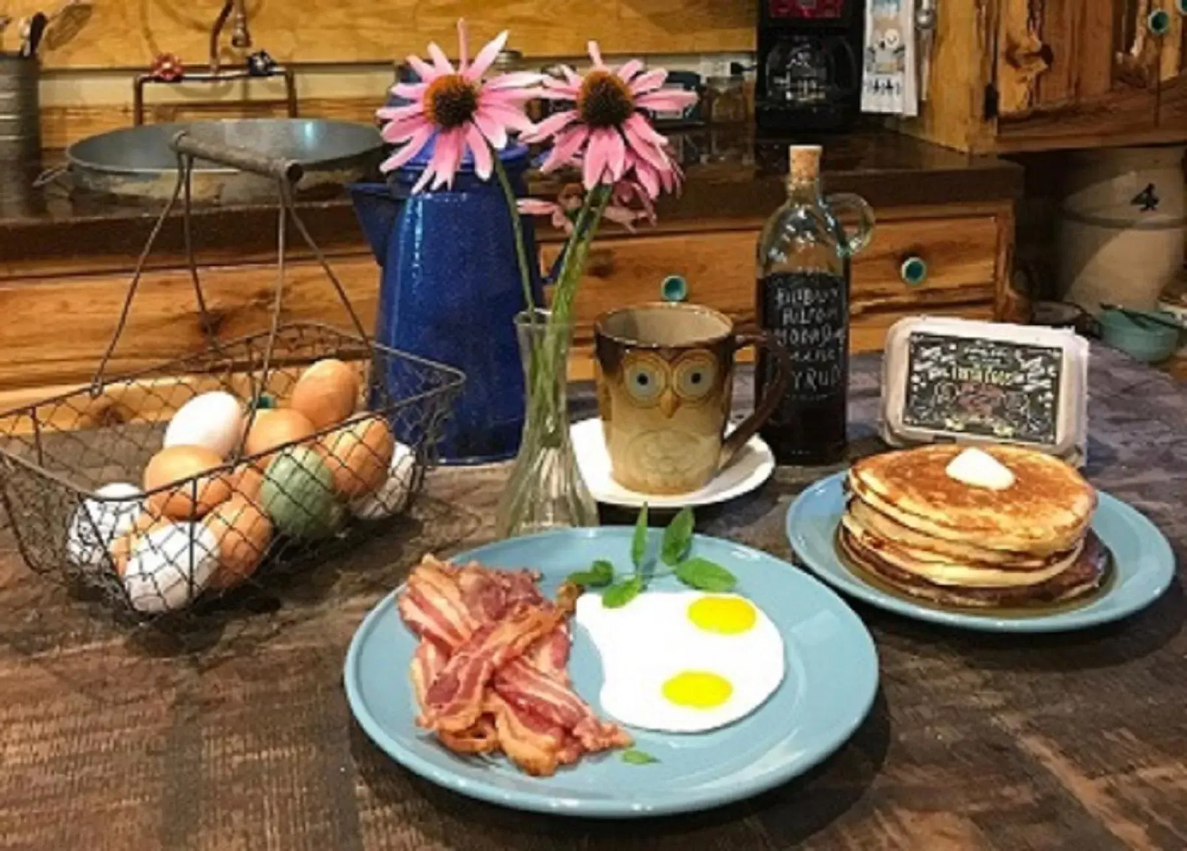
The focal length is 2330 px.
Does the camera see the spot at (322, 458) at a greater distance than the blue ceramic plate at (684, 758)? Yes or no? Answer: Yes
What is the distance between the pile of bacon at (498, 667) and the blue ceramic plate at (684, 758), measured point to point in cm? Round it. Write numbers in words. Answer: Twelve centimetres
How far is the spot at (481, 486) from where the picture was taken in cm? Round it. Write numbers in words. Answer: One hundred sixty centimetres
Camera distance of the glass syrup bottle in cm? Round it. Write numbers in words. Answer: One hundred sixty centimetres
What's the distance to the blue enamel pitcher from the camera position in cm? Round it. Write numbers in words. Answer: One hundred sixty-three centimetres
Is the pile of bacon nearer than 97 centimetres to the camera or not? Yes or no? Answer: No
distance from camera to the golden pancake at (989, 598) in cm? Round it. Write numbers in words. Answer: One hundred thirty-seven centimetres
